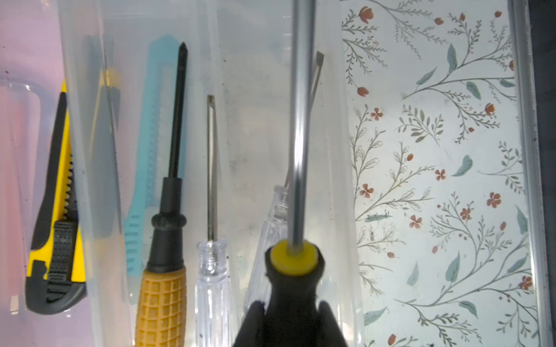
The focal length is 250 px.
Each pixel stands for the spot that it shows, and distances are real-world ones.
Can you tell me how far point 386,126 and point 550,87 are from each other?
0.236 m

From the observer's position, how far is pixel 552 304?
0.314 m

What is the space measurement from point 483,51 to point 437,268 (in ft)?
0.748

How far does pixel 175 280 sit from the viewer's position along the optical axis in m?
0.122

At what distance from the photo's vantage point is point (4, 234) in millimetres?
237

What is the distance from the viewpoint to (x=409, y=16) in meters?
0.256

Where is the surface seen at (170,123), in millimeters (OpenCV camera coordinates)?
(-68, -30, 163)

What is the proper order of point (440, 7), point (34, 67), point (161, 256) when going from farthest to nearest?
point (440, 7) > point (34, 67) > point (161, 256)

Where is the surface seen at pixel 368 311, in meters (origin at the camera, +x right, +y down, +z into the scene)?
(0.096, 0.137, 0.256)

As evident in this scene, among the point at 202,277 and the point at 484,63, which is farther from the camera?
the point at 484,63

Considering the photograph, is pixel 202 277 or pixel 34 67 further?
pixel 34 67

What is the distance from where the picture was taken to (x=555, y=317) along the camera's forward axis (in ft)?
1.024

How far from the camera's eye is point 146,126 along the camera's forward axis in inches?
6.37

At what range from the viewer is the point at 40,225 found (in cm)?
15.4

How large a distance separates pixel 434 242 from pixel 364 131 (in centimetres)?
13.7

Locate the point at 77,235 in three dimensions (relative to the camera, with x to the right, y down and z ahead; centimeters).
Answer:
(-11.8, 3.4, 15.3)

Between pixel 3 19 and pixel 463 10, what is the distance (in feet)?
1.272

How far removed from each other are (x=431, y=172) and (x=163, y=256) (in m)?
0.261

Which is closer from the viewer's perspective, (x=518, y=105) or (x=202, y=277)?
(x=202, y=277)

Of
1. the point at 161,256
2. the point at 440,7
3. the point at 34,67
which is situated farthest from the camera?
the point at 440,7

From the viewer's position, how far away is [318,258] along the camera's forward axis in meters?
0.077

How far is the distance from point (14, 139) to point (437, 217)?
41.4 cm

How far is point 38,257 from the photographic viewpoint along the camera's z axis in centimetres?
15.4
